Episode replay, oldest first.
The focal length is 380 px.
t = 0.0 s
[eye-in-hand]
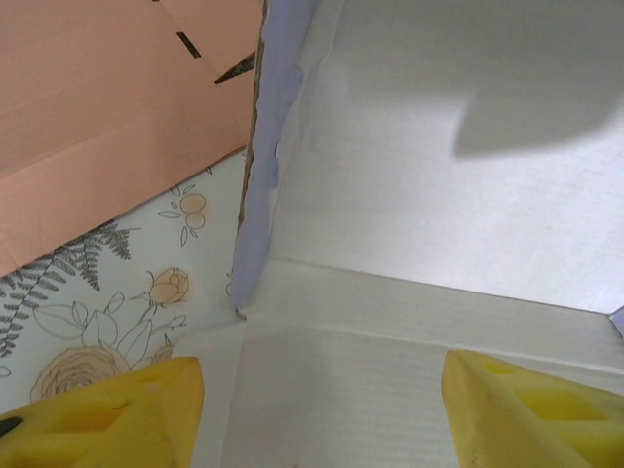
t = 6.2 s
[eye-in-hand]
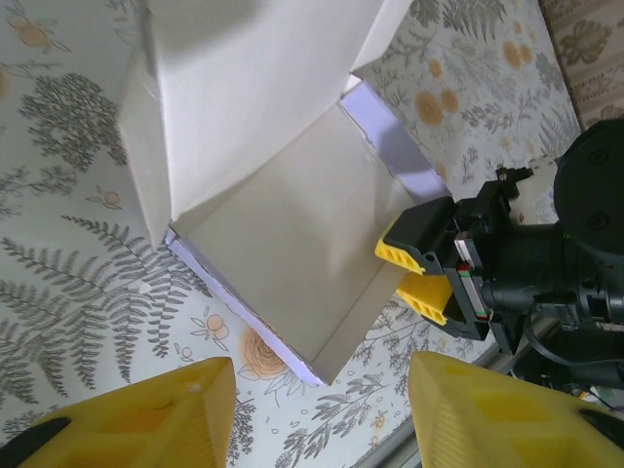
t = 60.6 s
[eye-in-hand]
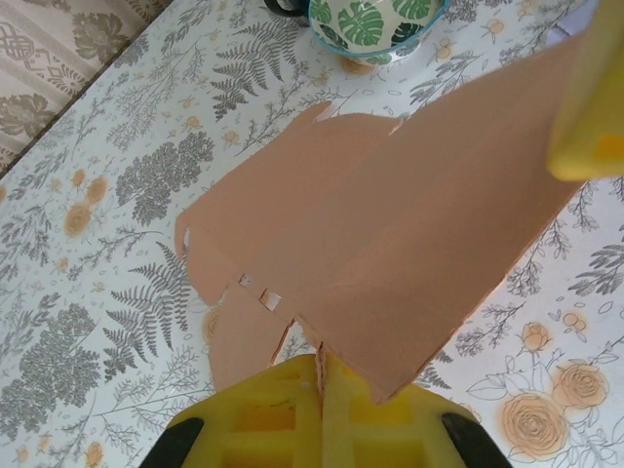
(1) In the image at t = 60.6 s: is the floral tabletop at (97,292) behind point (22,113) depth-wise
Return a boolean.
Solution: false
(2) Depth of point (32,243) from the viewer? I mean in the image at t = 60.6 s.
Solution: about 45.8 cm
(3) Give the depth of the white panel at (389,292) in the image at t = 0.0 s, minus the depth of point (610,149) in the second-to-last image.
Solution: 4.3 cm
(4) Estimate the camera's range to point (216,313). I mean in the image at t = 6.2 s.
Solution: about 25.0 cm
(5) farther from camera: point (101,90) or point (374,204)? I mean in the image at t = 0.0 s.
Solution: point (101,90)
